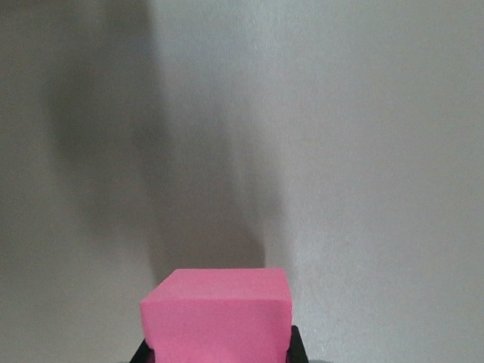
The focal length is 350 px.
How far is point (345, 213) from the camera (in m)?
0.225
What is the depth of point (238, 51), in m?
0.223
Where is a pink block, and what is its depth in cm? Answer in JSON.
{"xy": [216, 325], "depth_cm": 12.6}
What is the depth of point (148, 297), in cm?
13.1
